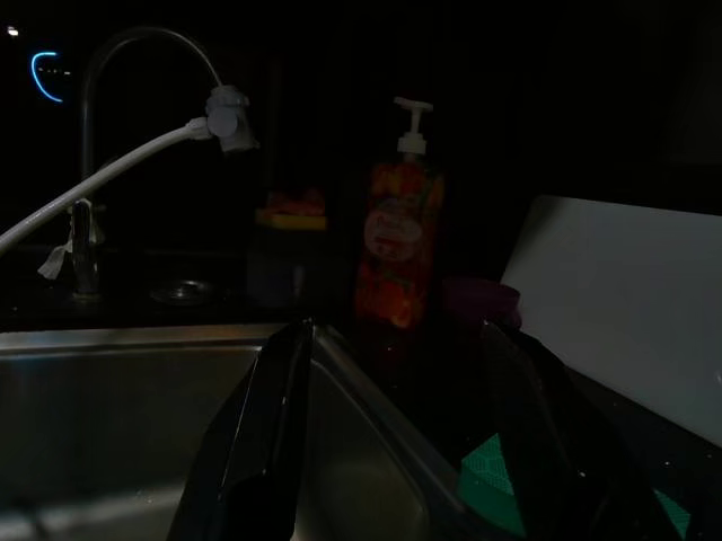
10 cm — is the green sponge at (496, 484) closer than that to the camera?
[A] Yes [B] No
[B]
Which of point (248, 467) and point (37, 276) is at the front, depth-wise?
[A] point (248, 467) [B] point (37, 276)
[A]
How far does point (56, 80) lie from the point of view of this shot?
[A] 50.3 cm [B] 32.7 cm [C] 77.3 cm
[A]
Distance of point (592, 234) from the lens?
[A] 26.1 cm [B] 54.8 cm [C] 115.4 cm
[B]
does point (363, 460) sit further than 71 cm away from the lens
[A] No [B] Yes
[A]
